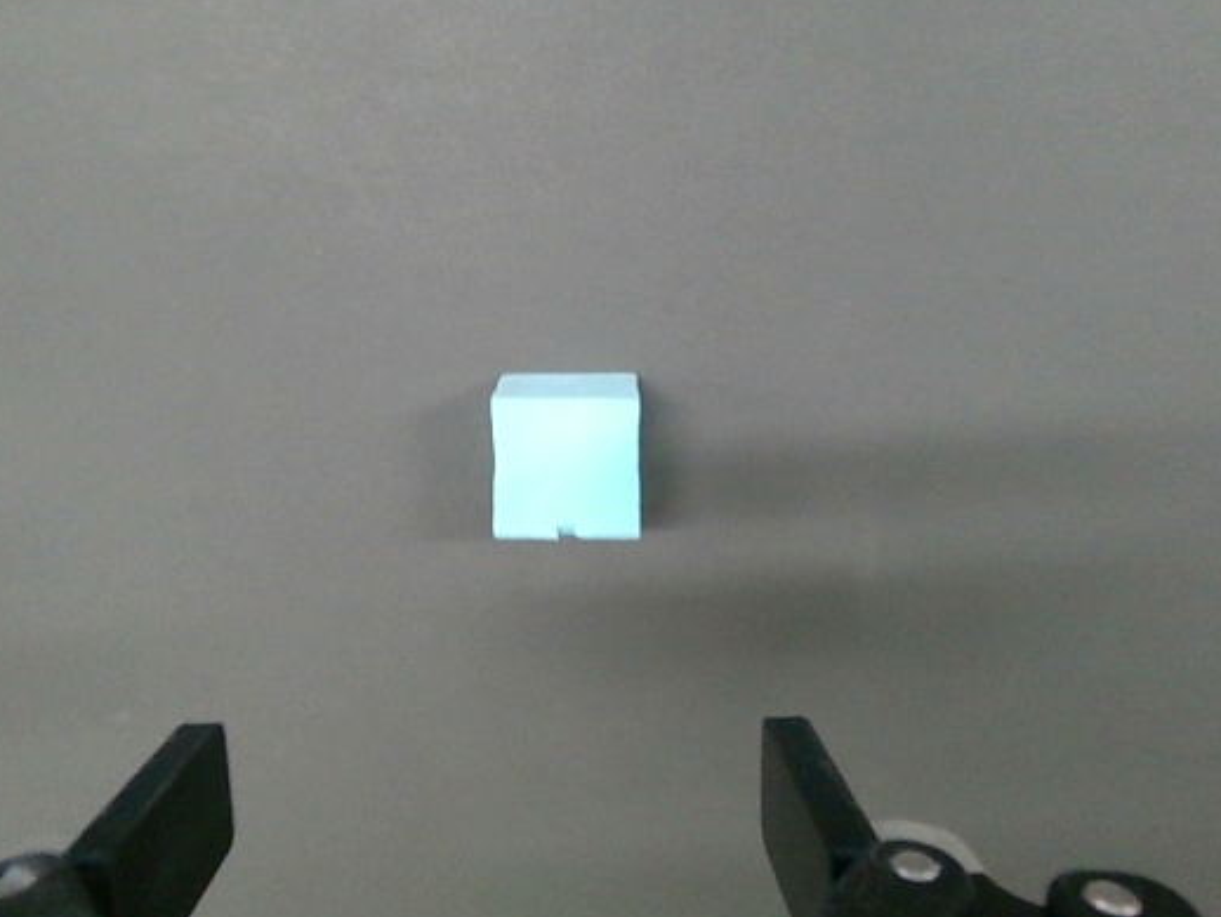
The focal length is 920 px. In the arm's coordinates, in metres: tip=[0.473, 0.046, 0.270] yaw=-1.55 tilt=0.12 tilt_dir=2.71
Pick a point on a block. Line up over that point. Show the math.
Block: pixel (562, 425)
Where the gripper would land: (556, 496)
Error right in the picture ≈ 0.004 m
Error up in the picture ≈ 0.028 m
Picture right, in the arm's axes = (cos(yaw), sin(yaw)) = (cos(-1.55), sin(-1.55)) = (0.021, -1.000)
Picture up, in the arm's axes = (-sin(yaw), cos(yaw)) = (1.000, 0.021)
Move = error right × picture right + error up × picture up = 0.004 × (0.021, -1.000) + 0.028 × (1.000, 0.021) = (0.028, -0.003) m
New position = tip + move = (0.473, 0.046) + (0.028, -0.003) = (0.501, 0.043) m
Distance to move = √(0.028² + (-0.003)²) = 0.028 m
Lined up before the move (within 0.02 m)? 0.028 ≥ 0.02, so no
